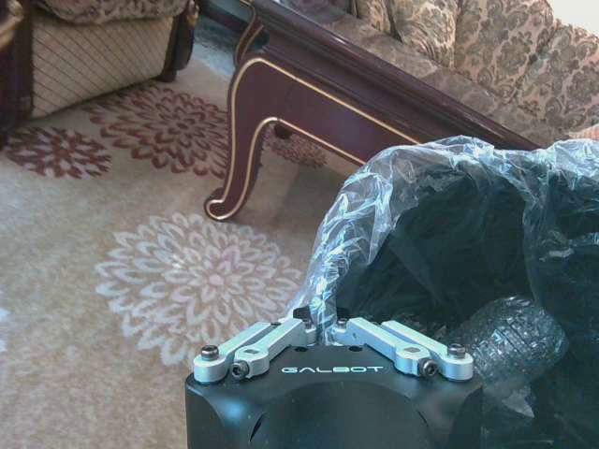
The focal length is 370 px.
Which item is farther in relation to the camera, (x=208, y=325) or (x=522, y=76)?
(x=522, y=76)

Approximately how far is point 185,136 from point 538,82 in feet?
6.844

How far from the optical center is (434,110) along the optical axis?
0.693 m

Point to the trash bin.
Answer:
[440,234]

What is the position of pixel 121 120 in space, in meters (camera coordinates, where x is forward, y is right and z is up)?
(1.106, -0.541, 0.331)

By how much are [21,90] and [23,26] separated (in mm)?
132

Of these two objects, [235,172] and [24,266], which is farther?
[235,172]

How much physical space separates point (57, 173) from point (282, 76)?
555mm

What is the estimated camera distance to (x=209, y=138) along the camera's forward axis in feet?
4.122

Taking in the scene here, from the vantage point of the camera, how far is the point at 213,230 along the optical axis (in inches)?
35.96

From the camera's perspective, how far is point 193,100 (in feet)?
4.682

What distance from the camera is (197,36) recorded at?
209.5 centimetres

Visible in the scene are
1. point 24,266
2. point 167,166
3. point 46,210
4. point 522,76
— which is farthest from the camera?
point 522,76

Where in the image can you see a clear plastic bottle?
[510,338]

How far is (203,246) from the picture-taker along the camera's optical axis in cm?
85.5

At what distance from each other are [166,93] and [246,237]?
2.537 ft

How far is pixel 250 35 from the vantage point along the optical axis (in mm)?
1875

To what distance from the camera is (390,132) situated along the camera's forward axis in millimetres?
743

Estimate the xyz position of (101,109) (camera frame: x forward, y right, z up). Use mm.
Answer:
(1104, -600, 362)
